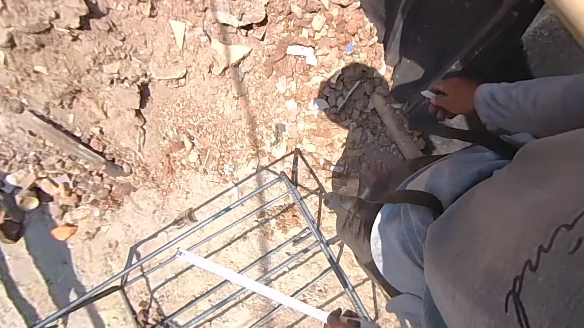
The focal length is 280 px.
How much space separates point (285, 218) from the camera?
1185 millimetres

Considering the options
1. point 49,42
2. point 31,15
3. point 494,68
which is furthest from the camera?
point 49,42

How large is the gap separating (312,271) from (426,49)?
90.2cm

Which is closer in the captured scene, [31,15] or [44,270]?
[31,15]

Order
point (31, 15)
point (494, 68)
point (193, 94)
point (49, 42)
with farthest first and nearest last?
1. point (193, 94)
2. point (49, 42)
3. point (31, 15)
4. point (494, 68)

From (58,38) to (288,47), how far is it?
72.8 centimetres

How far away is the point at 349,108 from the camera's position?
117.3 centimetres

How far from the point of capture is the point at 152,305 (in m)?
1.15

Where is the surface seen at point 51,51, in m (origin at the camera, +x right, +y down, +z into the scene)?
(-0.750, -0.353, 0.888)

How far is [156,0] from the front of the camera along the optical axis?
2.950ft

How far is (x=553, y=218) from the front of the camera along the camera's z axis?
0.19 metres

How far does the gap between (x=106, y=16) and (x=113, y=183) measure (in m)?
0.66

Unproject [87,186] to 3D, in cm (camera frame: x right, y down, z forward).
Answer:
(-85.5, 9.6, 119.1)

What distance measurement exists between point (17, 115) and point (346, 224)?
1.24 meters

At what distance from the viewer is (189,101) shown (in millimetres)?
1133

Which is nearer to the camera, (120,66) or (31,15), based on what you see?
(31,15)

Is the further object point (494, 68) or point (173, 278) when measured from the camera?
point (173, 278)

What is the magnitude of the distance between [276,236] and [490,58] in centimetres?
92.6

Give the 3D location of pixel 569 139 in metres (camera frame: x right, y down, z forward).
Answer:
(0.246, -0.021, 0.251)

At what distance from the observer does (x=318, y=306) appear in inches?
44.72

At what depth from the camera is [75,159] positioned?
1134 millimetres

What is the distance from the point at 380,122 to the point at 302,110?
33.5 cm

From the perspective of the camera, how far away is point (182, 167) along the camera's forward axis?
1.23 m
